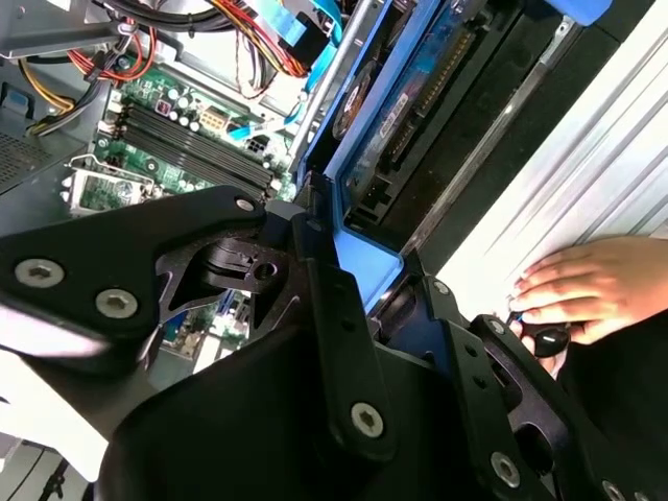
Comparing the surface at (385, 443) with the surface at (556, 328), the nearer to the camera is the surface at (385, 443).
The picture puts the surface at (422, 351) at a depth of 10.3 cm.
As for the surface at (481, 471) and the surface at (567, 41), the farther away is the surface at (567, 41).
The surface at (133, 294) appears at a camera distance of 6.9 cm.
